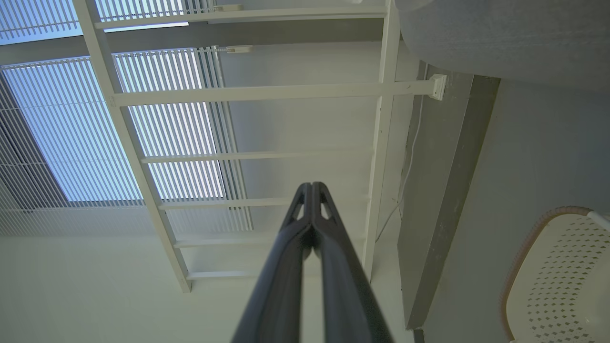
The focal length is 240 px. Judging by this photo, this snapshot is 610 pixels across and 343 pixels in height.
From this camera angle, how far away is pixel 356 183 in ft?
3.470

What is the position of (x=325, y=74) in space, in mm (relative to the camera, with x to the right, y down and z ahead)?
(74, -354, 855)

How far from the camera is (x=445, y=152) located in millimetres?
671

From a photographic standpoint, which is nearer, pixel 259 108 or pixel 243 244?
pixel 259 108

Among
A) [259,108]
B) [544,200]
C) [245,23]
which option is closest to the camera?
[544,200]

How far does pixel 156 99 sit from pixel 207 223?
0.608m

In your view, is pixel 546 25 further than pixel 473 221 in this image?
No

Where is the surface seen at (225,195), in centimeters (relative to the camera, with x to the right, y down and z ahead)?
(-35.9, 10.9, 104.7)

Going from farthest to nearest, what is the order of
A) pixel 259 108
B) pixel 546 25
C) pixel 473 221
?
pixel 259 108 > pixel 473 221 > pixel 546 25

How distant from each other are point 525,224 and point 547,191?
88 millimetres

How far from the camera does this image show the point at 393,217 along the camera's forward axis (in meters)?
0.982

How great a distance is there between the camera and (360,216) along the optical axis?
42.14 inches

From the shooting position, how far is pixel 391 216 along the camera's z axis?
1.004 m

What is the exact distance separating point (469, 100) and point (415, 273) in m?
0.675

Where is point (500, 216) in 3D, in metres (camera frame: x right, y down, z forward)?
(0.456, 0.107, 0.533)

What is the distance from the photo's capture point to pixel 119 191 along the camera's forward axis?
1053mm

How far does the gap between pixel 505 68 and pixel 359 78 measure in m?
0.679

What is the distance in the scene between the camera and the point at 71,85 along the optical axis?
0.824 m

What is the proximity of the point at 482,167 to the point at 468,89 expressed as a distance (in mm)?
202

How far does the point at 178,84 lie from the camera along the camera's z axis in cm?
77.8

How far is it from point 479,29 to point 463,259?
689 mm

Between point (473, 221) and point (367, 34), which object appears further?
point (367, 34)

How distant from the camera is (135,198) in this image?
107.2 centimetres
